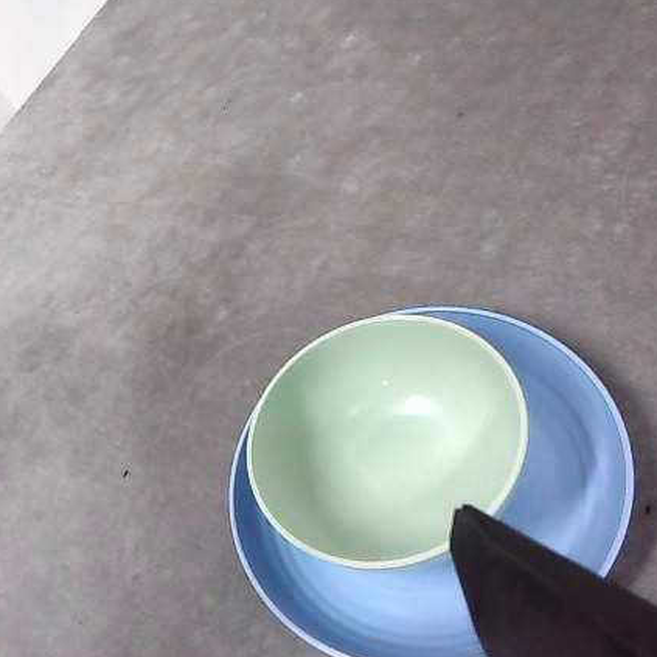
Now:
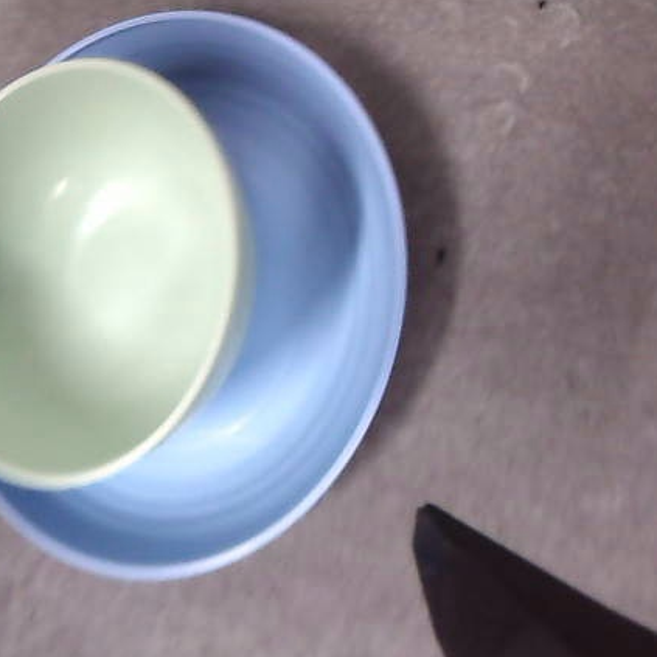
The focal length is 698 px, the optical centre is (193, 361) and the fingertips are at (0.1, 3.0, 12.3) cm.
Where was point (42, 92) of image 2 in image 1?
[392, 325]
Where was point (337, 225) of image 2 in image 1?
[572, 470]
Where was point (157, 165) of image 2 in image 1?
[453, 393]
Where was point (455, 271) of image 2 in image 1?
out of view
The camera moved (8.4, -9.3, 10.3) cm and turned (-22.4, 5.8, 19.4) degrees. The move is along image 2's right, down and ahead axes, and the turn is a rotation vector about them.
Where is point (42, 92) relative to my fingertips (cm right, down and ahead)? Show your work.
In image 1: (392, 325)
Lens distortion: small
Without the rotation = (392, 325) rotated by (22.4, -5.8, -19.4) degrees = (263, -22)
Shift in x = 263 − 42 = 221 px
Pixels from centre = 263 − 193 = 70 px
Depth = (focal length × move right − pixels from centre × move ahead) ÷ shift = (698 × 8.4 − 70 × 10.3) ÷ 221 = (5863.2 − 721) ÷ 221 = 5142.2 ÷ 221 = 23.3 cm
Right of the camera = (x − centre x) × depth ÷ focal length = (42 − 193) × 23.3 ÷ 698 = -5.0 cm
Down from the camera = (y − centre y) × depth ÷ focal length = (92 − 361) × 23.3 ÷ 698 = -9.0 cm
Offset = (right, down, depth) − fingertips = (-5.0, -9.0, 23.3) − (0.1, 3.0, 12.3) = (-5.1, -12.0, 11.0) cm
Between the fingers? no
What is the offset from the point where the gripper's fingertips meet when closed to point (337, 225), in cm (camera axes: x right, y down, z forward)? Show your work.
In image 1: (572, 470)
Lens distortion: small
Without the rotation = (572, 470) rotated by (22.4, -5.8, -19.4) degrees = (470, 77)
Shift in y = 77 − 225 = -148 px
Pixels from centre = 77 − 361 = -284 px
Depth = (focal length × move down − pixels from centre × move ahead) ÷ shift = (698 × (-9.3) − (-284) × 10.3) ÷ (-148) = (-6491.4 − (-2925.2)) ÷ (-148) = -3566.2 ÷ (-148) = 24.1 cm
Right of the camera = (x − centre x) × depth ÷ focal length = (337 − 193) × 24.1 ÷ 698 = 5.0 cm
Down from the camera = (y − centre y) × depth ÷ focal length = (225 − 361) × 24.1 ÷ 698 = -4.7 cm
Offset = (right, down, depth) − fingertips = (5.0, -4.7, 24.1) − (0.1, 3.0, 12.3) = (4.9, -7.7, 11.8) cm
Between the fingers? no
